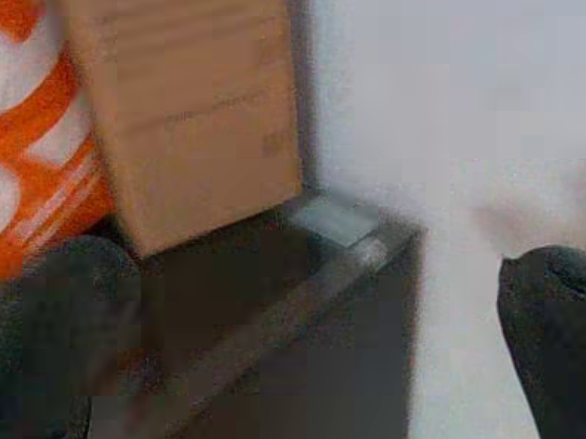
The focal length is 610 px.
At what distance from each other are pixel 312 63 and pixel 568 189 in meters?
0.25

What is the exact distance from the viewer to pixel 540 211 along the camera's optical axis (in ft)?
1.60

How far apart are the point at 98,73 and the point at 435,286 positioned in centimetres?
37.6

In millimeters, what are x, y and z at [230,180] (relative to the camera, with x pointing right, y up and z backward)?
(-59, 36, -566)

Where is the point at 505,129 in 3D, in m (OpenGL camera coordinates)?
(0.163, 0.069, -0.474)

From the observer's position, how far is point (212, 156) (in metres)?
0.54

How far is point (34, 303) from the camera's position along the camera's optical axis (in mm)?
73

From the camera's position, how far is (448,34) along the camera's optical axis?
1.539ft

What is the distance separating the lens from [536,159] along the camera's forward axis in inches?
18.46

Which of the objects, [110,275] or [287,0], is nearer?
[110,275]

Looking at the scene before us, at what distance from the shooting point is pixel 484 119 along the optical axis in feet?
1.58

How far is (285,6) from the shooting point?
0.51 metres

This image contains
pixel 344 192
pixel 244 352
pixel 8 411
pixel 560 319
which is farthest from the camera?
pixel 344 192

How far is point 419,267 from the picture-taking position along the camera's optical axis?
1.996 ft

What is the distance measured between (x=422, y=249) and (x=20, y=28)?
40.3cm

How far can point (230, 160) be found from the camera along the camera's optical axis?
1.819 ft

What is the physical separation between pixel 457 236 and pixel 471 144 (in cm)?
9.6

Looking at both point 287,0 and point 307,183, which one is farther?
point 307,183

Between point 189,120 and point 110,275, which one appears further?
point 189,120

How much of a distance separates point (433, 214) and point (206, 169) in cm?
21.3

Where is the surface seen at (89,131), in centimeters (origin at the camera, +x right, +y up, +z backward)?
(-17.7, 7.6, -51.6)

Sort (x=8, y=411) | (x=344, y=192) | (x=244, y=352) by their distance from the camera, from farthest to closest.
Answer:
(x=344, y=192), (x=244, y=352), (x=8, y=411)

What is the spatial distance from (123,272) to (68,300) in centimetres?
2.0
